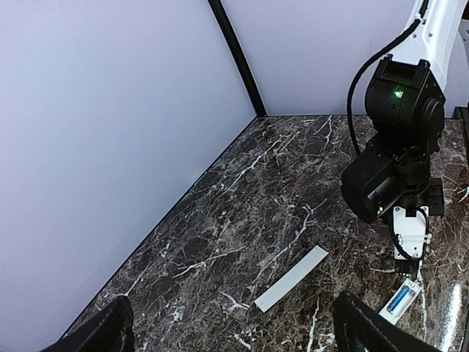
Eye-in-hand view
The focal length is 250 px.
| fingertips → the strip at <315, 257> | 36 cm. |
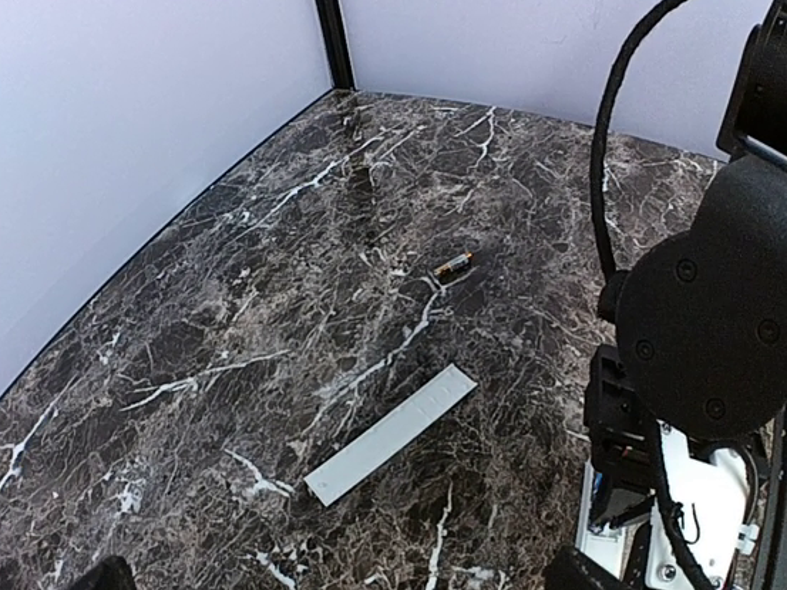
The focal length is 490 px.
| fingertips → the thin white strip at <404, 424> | 28 cm. |
